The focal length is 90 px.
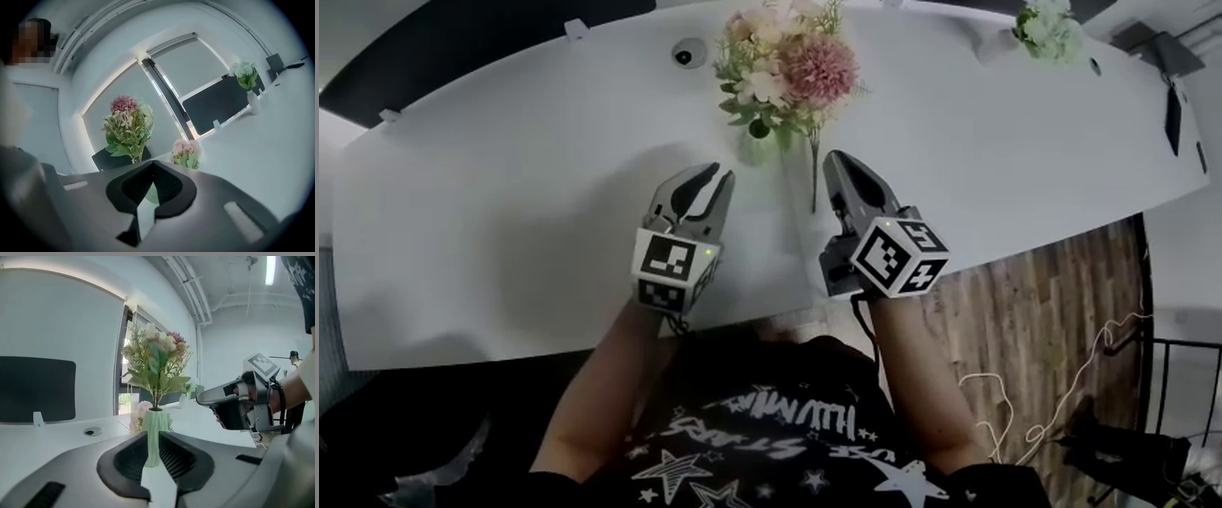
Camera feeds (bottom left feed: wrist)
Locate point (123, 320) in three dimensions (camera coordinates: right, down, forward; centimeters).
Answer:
(-31.9, -61.0, 74.7)

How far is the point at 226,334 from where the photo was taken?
1913 millimetres

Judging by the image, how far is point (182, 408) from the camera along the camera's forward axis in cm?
69.8

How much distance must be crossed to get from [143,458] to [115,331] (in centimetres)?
75.8

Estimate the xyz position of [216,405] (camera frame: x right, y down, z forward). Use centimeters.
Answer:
(13.4, 5.1, 17.7)

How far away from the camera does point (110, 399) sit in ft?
1.841

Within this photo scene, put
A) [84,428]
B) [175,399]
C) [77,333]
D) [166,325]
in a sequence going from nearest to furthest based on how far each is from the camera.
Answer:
1. [84,428]
2. [77,333]
3. [175,399]
4. [166,325]

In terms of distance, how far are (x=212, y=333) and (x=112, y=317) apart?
2.573 metres

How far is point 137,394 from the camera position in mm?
892

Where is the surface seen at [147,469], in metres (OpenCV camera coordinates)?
(-0.018, 0.174, 0.129)

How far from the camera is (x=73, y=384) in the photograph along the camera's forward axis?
268 millimetres

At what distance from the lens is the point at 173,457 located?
7.2 cm

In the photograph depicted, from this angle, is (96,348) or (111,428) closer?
(111,428)

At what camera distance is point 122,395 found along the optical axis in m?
0.755

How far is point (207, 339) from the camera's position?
220.8 cm

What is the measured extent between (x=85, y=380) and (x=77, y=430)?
31.1cm

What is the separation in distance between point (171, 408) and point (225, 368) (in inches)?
81.80

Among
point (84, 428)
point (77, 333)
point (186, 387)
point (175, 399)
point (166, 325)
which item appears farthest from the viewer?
point (166, 325)

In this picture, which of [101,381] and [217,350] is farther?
[217,350]

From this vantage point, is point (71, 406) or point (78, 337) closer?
point (71, 406)

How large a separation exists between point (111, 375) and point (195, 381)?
60.4 centimetres

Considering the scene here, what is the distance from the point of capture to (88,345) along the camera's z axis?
444 mm

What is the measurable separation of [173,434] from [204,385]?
243.2cm
